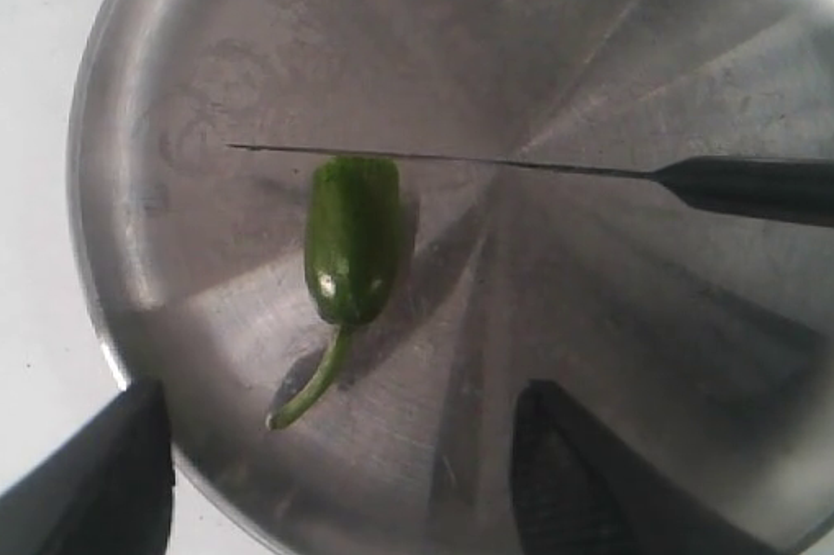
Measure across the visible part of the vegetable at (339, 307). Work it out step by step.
Physical span ≈ 6.9 cm
Edges: (324, 394), (367, 157)
Apparent span = √((367 - 324)² + (394 - 157)²) = 241 px
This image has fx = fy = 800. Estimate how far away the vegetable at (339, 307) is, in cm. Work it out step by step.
Depth = focal length × physical span / apparent span = 800 × 6.9 / 241 = 22.9 cm
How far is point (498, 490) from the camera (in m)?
0.23
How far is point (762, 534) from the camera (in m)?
0.22
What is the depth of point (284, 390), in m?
0.23
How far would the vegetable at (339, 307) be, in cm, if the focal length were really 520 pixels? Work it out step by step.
Depth = focal length × physical span / apparent span = 520 × 6.9 / 241 = 14.9 cm
